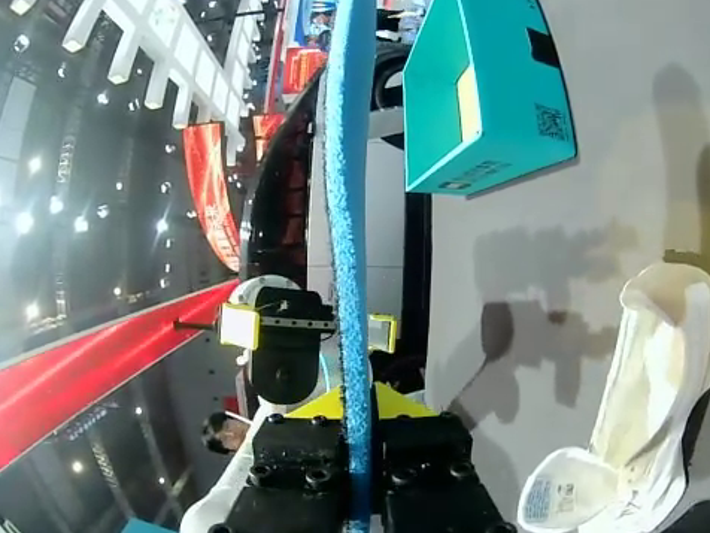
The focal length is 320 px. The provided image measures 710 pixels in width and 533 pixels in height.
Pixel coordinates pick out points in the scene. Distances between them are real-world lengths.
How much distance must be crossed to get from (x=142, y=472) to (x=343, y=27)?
742.1cm

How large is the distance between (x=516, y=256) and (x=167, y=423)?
7248mm

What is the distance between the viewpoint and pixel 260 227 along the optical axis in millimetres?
2588

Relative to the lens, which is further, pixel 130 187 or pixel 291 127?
pixel 130 187

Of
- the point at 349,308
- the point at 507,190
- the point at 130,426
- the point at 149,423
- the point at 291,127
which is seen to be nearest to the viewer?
the point at 349,308

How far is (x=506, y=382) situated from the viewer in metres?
0.472

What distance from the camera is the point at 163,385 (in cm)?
532.5

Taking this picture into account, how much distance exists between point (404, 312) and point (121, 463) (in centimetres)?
606.1

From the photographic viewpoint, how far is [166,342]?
545.7 cm

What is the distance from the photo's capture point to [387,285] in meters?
2.707

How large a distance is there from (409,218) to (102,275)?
5.242 meters

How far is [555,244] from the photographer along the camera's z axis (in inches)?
14.12

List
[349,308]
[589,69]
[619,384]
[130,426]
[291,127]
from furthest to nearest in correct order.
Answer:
[130,426] → [291,127] → [589,69] → [619,384] → [349,308]

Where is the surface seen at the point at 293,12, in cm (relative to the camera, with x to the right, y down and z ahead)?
(-149.3, -597.2, 558.7)

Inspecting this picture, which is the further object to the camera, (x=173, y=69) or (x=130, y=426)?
(x=173, y=69)

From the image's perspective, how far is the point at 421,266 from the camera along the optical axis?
2.712 metres

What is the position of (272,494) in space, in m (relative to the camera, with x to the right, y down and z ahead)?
(-0.020, 0.055, 0.060)

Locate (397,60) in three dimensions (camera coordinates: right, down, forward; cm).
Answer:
(39.1, -195.7, 253.2)

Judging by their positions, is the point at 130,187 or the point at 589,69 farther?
the point at 130,187

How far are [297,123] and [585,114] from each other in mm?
2561

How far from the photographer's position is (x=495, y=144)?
310mm

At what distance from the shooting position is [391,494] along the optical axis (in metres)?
0.060

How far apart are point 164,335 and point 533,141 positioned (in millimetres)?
6707
